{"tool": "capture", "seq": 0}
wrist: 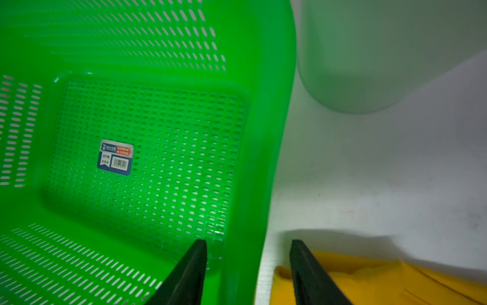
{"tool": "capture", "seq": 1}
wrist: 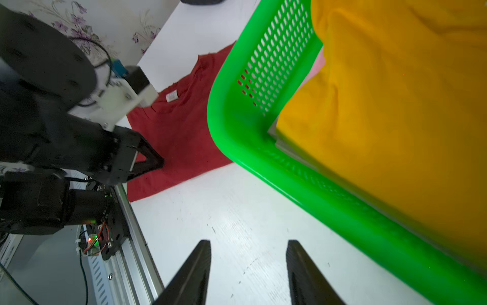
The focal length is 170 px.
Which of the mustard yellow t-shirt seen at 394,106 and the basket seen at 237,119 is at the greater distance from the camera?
The basket
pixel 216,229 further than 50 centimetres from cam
Nope
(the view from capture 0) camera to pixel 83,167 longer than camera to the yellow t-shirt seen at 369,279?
Yep
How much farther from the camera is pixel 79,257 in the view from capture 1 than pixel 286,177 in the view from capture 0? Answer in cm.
19.9 centimetres
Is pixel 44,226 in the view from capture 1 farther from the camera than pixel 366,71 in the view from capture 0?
Yep
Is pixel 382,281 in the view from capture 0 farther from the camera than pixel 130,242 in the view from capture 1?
Nope
